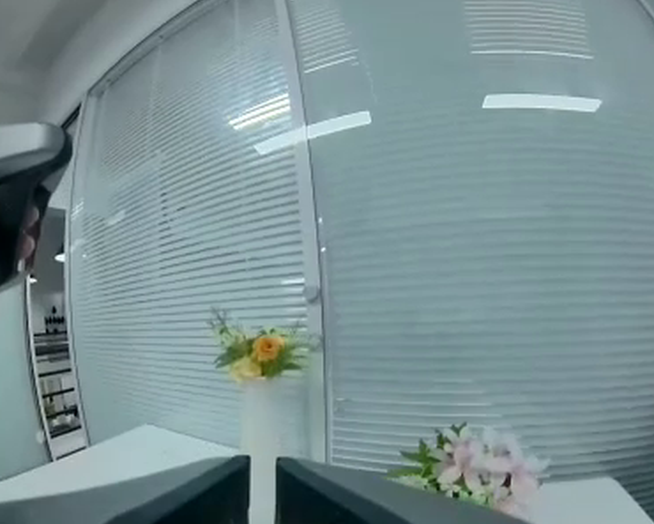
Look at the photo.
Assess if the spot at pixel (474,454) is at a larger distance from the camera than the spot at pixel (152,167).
no
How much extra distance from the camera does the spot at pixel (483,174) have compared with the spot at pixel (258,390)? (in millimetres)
128
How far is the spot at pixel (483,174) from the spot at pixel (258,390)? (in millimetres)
560
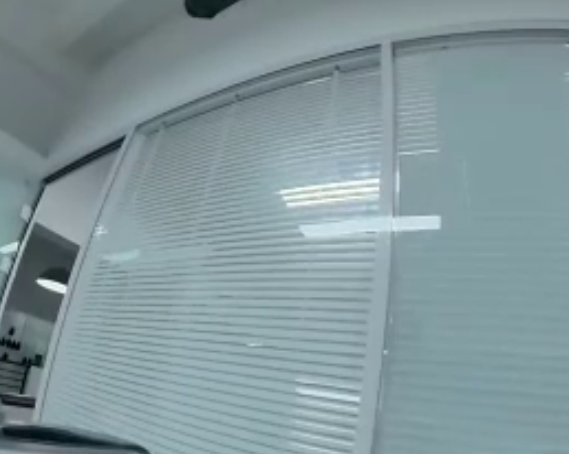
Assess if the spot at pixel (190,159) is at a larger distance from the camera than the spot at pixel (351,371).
yes
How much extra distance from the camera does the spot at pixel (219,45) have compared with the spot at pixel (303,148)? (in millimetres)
631
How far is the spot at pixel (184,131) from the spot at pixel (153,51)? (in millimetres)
1091
